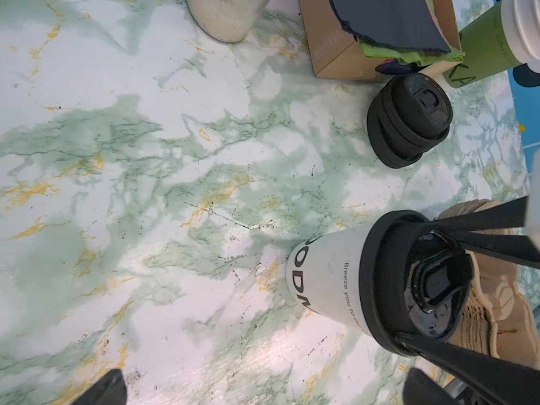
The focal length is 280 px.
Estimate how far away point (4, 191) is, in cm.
17.7
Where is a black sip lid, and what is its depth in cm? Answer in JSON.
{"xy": [410, 108], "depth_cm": 30.4}
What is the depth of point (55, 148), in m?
0.19
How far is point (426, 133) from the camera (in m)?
0.31
